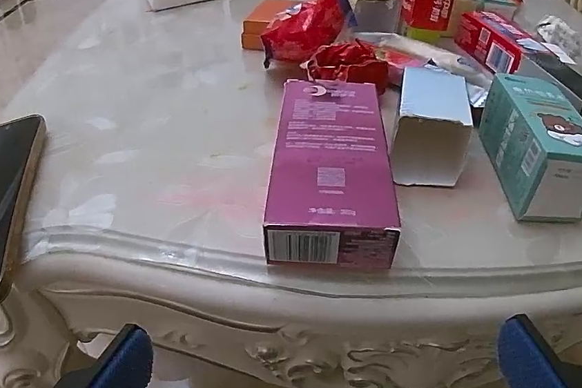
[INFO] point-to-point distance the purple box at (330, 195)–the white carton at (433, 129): 7.1 centimetres
